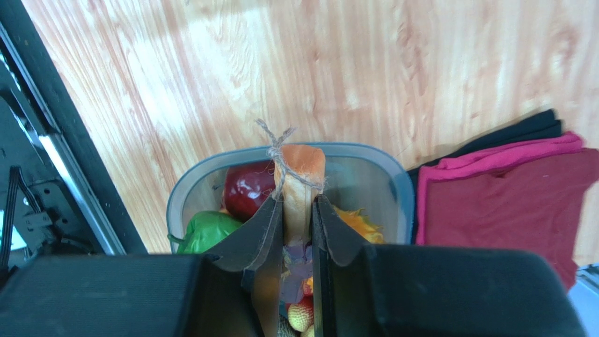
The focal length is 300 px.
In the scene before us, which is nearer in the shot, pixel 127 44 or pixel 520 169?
pixel 127 44

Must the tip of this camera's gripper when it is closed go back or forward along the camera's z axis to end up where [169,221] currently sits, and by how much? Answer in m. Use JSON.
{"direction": "forward", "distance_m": 0.142}

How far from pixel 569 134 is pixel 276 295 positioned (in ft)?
1.517

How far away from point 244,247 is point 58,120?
35.4cm

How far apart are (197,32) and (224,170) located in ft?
0.470

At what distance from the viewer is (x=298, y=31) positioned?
0.314 meters

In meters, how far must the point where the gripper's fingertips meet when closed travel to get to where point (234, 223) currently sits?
0.136

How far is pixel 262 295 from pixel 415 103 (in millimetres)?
343

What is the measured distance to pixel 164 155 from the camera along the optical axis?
34.7 centimetres

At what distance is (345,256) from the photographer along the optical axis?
7.5 cm

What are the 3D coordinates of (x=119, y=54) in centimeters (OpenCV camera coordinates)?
(-17.8, -11.4, 30.3)

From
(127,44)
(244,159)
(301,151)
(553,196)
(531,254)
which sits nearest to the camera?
(531,254)

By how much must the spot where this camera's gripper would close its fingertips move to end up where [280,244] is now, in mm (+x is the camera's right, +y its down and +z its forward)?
(-5, 13, -30)

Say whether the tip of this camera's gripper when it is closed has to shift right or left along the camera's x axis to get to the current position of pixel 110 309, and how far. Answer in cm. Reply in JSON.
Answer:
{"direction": "left", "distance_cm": 1.8}

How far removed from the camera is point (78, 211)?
1.171ft

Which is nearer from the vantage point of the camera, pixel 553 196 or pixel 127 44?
pixel 127 44

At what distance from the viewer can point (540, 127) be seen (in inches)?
14.70

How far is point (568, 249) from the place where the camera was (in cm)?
42.6

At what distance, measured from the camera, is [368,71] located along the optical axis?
13.28 inches

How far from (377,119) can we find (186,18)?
23.4cm

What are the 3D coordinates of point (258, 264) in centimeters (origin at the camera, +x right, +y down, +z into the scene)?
(-0.8, 2.2, 6.7)

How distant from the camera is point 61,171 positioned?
13.42 inches

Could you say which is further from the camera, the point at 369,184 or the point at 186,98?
the point at 369,184

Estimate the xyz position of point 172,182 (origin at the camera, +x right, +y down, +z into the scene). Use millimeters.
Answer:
(-148, 18, 361)

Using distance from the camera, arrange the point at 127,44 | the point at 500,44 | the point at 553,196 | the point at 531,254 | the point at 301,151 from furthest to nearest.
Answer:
the point at 553,196, the point at 500,44, the point at 127,44, the point at 301,151, the point at 531,254

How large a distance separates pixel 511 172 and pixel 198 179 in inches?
13.85

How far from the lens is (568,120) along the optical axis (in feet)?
1.279
